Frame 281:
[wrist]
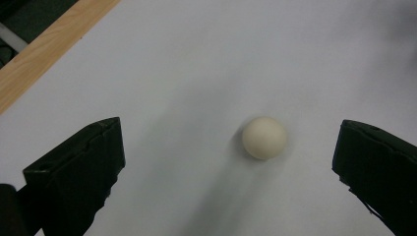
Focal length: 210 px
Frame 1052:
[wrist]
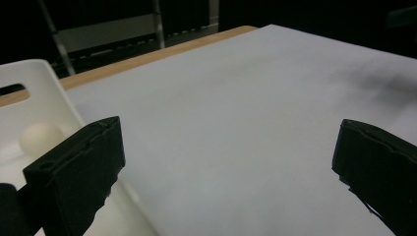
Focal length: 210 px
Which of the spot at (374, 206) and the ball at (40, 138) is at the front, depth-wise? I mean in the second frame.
The spot at (374, 206)
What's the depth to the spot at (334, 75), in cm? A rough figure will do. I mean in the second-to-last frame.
Around 24 cm
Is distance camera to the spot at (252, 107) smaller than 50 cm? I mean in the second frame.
Yes
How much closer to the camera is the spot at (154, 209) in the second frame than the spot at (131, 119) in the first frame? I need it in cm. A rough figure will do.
5 cm
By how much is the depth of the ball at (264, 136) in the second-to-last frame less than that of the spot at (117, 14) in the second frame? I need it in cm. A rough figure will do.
148 cm
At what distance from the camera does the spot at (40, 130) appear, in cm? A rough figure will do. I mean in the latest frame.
Around 25 cm
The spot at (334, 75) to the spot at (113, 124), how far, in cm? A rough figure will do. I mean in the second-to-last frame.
Around 25 cm
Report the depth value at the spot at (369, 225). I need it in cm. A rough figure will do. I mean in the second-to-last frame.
Around 18 cm
